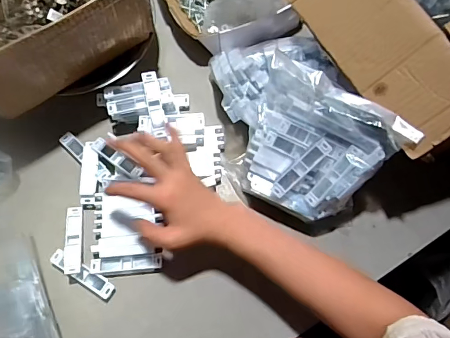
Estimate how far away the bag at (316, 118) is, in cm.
55.2
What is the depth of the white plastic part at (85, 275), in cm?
54.2
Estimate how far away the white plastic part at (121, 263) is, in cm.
54.8
